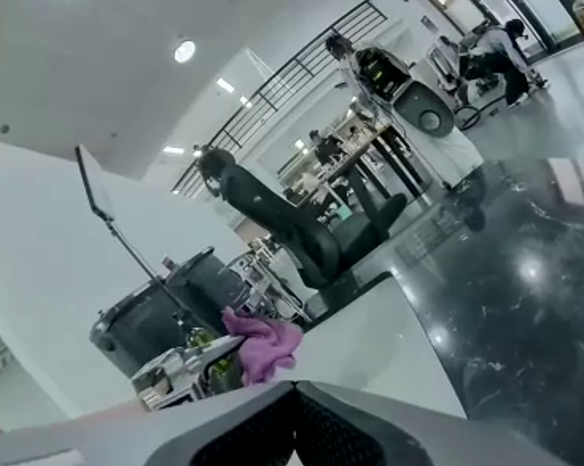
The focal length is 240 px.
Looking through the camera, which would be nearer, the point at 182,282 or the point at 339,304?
the point at 339,304

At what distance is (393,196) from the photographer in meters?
1.08

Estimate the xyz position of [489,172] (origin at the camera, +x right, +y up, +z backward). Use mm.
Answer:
(341, 115, -351)

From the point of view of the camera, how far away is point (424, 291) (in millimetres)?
264

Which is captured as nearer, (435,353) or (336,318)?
(435,353)

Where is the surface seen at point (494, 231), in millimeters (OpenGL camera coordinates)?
(241, 8, -239)

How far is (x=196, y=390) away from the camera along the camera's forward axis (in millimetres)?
250

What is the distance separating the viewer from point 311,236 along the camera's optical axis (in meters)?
0.97

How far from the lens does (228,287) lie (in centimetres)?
211.0

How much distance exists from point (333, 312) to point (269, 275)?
152 millimetres

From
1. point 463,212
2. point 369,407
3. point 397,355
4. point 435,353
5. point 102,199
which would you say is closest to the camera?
point 369,407

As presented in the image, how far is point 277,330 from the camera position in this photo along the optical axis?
1.136 feet

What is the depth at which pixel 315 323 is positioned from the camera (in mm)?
430

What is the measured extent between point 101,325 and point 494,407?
1.54 m

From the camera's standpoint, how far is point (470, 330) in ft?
0.55

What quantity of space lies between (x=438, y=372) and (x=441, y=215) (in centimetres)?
29.4

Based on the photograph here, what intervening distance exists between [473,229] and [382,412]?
304 millimetres

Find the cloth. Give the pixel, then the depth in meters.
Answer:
(261, 339), 0.336 meters
